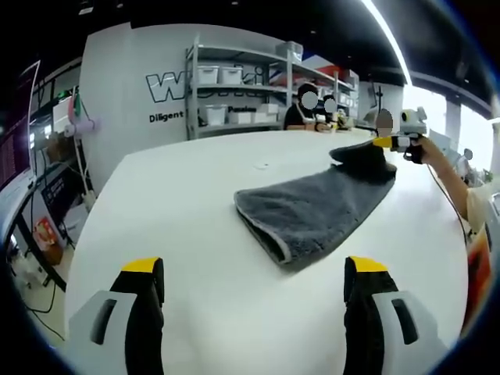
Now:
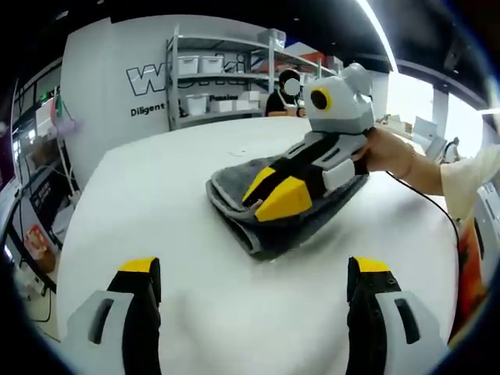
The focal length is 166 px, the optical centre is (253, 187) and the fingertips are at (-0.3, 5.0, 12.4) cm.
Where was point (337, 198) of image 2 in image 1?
[362, 209]
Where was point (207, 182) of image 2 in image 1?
[235, 193]
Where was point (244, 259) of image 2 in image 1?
[272, 270]
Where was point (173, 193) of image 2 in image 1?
[198, 201]
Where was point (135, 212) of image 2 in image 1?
[156, 217]
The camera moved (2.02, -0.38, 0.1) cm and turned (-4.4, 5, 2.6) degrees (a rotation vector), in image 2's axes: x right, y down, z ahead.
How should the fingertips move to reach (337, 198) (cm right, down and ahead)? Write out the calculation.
In image 1: (362, 209)
Lens distortion: too large to triangulate
Depth ~ 24.8 cm
Right of the camera ~ 13.9 cm
Down from the camera ~ 1.7 cm
Offset = (right, down, depth) - fingertips = (13.9, 1.7, 24.8) - (-0.3, 5.0, 12.4) = (14.2, -3.3, 12.4) cm
Between the fingers? no
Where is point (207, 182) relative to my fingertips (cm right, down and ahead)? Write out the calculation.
In image 1: (235, 193)
Lens distortion: too large to triangulate
Depth ~ 26.1 cm
Right of the camera ~ -7.4 cm
Down from the camera ~ -0.8 cm
Offset = (right, down, depth) - fingertips = (-7.4, -0.8, 26.1) - (-0.3, 5.0, 12.4) = (-7.1, -5.8, 13.7) cm
Between the fingers? no
